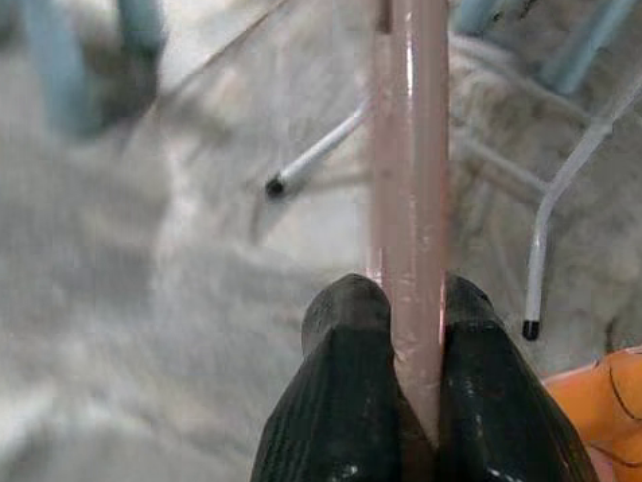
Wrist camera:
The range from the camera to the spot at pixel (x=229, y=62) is 1062 mm.
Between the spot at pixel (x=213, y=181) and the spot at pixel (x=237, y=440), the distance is 414 mm.
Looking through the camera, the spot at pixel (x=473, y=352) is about 65 mm away.
